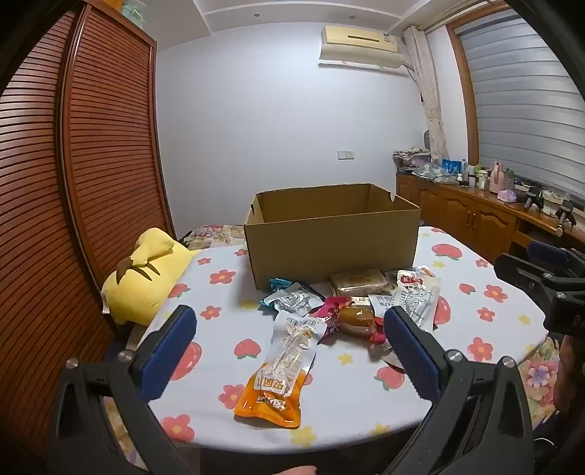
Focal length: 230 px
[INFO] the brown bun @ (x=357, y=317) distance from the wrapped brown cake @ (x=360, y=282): 9.6cm
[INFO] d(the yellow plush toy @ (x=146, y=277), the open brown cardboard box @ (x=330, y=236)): 53.7cm
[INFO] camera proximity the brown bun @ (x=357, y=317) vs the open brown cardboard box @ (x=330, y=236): the brown bun
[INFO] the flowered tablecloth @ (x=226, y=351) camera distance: 26.1cm
